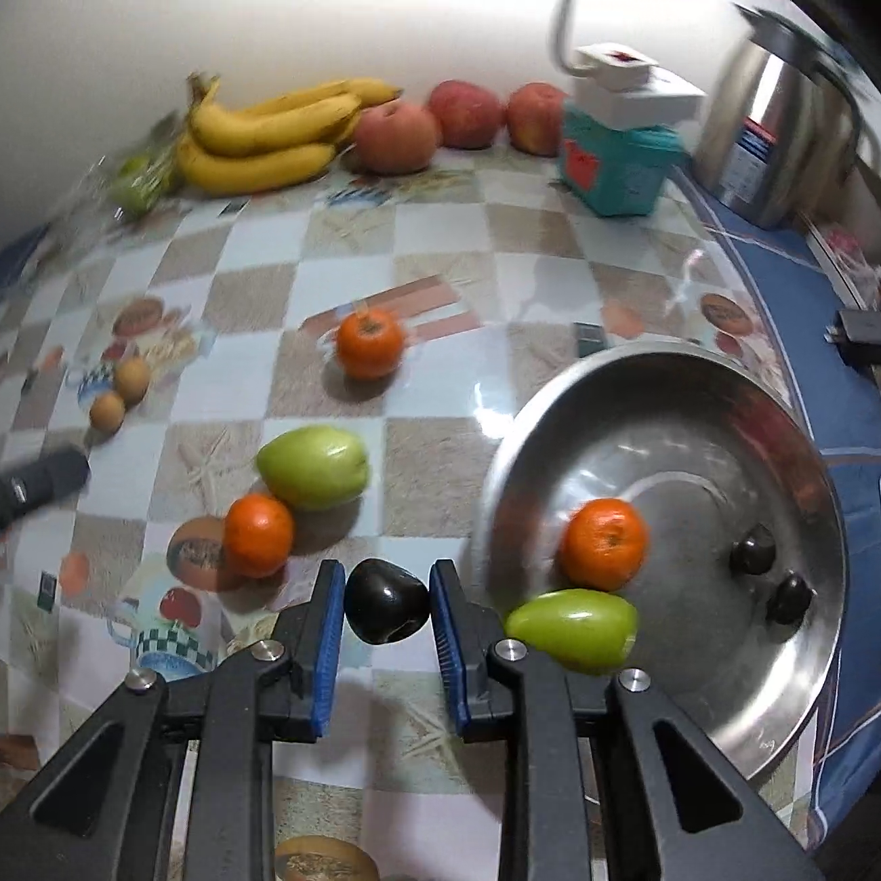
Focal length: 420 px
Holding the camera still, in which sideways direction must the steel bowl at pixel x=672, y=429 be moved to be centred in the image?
left

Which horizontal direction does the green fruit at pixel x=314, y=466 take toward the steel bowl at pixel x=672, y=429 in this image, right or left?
right

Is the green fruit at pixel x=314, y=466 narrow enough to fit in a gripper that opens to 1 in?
nope

